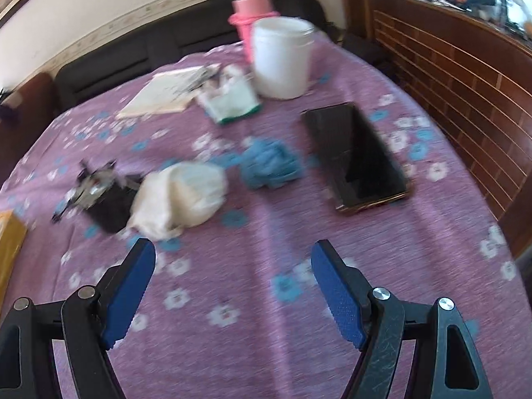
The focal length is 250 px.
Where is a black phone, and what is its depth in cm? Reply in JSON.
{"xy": [354, 155], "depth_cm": 23.4}
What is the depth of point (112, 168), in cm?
25.1
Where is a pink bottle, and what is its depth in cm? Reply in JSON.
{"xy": [253, 13], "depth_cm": 40.0}
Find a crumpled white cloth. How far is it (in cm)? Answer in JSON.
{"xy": [184, 195], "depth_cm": 21.6}
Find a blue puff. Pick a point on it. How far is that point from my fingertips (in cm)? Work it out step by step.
Where the fingertips would meet: pixel (234, 243), depth ≈ 12.9 cm
Blue puff: pixel (269, 163), depth ≈ 22.3 cm
Ahead = object depth - fingertip depth = 22.3 - 12.9 = 9.4 cm
Right of the fingertips ≈ 3.2 cm
Down from the fingertips ≈ -4.7 cm
Distance = √(ahead² + right² + down²) = √(9.4² + 3.2² + (-4.7)²) = 11.0 cm
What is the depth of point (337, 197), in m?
0.207
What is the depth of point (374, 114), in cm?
26.0
